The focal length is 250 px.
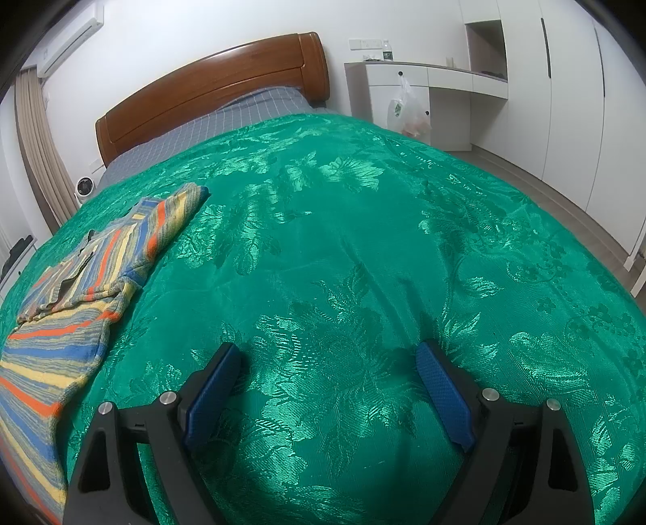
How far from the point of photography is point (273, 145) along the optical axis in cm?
35.0

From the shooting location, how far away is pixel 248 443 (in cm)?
7.0

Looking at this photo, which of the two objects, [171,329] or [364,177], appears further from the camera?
[364,177]

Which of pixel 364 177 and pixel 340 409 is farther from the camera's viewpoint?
pixel 364 177

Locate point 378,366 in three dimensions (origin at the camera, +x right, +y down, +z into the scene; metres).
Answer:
(0.020, 0.033, 0.086)

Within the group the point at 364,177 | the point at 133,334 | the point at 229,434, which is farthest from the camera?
the point at 364,177

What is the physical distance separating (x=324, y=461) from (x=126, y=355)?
119mm

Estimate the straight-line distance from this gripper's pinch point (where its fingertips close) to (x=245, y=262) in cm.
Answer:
6.7

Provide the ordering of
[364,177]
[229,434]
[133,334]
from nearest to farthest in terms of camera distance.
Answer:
1. [229,434]
2. [133,334]
3. [364,177]

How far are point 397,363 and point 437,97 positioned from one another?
2215 millimetres

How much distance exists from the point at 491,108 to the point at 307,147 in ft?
6.820

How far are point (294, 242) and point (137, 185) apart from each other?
67.6 cm

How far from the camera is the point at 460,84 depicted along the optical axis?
1.055 metres

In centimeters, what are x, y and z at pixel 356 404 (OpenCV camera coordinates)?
(1.1, 4.4, 7.7)

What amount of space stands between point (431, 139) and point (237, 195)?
2072mm

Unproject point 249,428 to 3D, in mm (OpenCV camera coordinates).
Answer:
(-27, 54, 75)

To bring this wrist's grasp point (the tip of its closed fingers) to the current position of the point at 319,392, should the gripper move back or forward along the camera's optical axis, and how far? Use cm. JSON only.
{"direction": "back", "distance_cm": 4.7}

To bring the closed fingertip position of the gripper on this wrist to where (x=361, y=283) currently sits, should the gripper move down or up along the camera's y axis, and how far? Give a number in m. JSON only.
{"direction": "up", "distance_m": 0.033}

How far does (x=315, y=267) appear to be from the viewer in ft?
0.420

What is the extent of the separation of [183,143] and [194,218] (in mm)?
1188

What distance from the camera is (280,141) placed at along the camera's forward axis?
1.207 feet

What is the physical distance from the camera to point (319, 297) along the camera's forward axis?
113mm

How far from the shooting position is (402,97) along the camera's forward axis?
1.101 metres

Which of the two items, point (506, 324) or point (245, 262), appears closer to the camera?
point (506, 324)

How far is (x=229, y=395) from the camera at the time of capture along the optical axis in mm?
85

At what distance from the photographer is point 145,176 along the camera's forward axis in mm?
584

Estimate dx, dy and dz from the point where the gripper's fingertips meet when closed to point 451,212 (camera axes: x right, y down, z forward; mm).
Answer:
(78, -77, 9)
